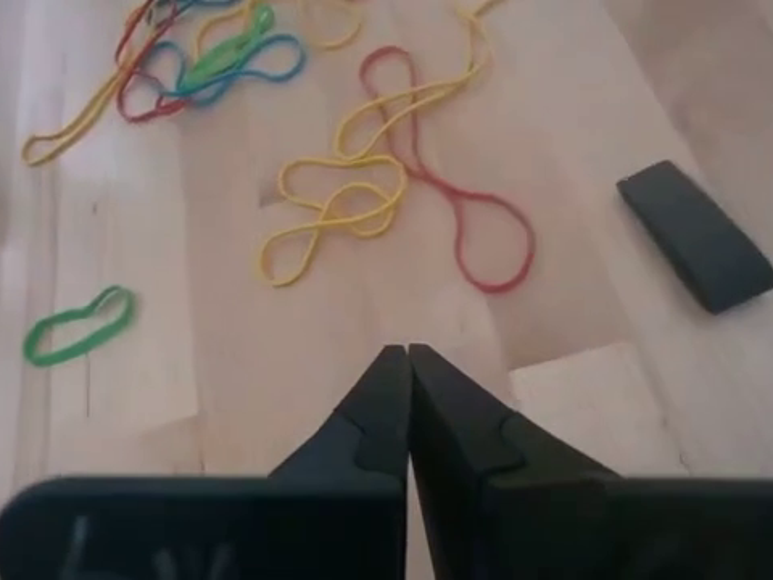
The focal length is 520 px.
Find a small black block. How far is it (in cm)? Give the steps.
Pixel: (694, 234)
Edge pixels: (649, 167), (746, 300)
Apparent size = sqrt((746 - 649)^2 + (300 - 167)^2) = 165 px
True size: about 6.0 cm
Depth = focal length * true size / apparent size = 520 * 6.0 / 165 = 18.9 cm
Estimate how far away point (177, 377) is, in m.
0.258
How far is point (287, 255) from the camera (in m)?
0.259
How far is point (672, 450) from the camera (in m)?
0.176
